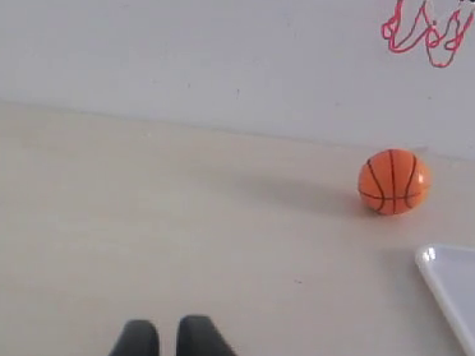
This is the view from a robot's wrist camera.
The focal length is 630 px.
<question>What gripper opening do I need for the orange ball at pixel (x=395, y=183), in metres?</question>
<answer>0.062 m</answer>
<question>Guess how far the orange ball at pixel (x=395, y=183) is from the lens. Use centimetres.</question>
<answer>56.1 cm</answer>
